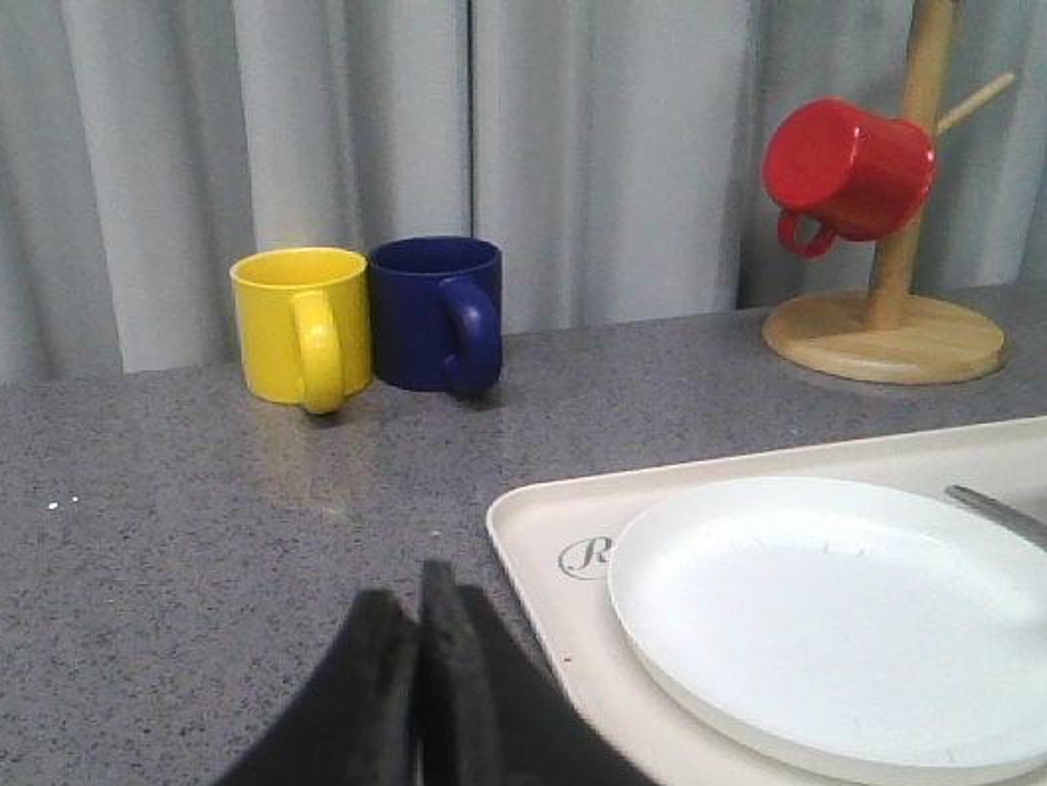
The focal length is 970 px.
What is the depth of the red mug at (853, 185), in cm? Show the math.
Actual span ≈ 8.8 cm
Edges: (828, 98), (869, 239)
Span in the image = √((869 - 828)² + (239 - 98)²) = 147 px
Depth = focal length × actual span / span in the image = 970 × 8.8 / 147 = 58.1 cm
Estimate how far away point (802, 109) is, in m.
0.578
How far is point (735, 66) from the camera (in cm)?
65.7
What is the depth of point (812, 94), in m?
0.696
